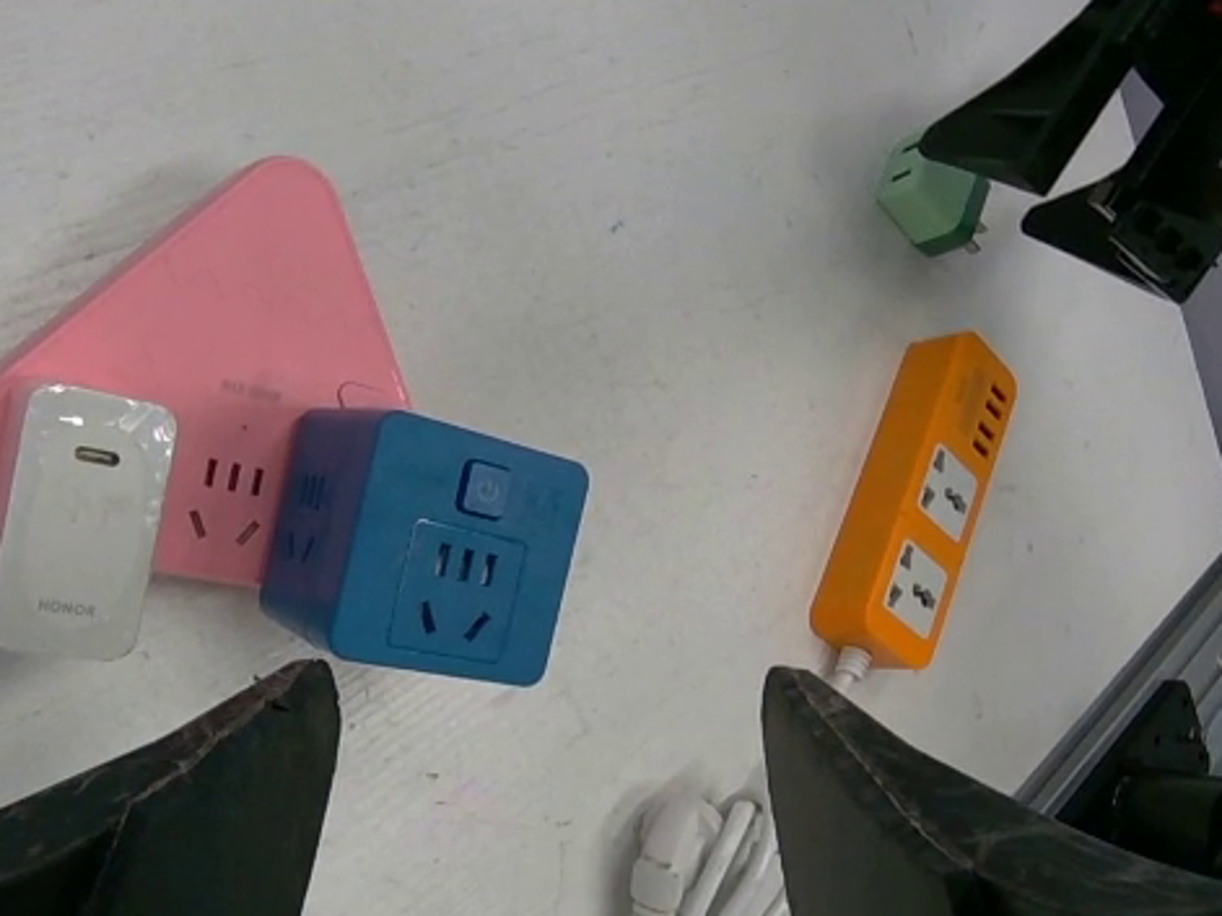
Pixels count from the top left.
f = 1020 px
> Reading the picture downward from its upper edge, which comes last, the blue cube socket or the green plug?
the blue cube socket
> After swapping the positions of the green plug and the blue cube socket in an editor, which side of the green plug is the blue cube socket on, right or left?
right
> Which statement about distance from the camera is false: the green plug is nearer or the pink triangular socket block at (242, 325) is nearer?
the green plug is nearer
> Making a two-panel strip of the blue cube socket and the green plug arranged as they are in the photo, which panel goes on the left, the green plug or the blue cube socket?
the blue cube socket
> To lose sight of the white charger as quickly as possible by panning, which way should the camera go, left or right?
right
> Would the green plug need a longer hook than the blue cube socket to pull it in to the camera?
yes
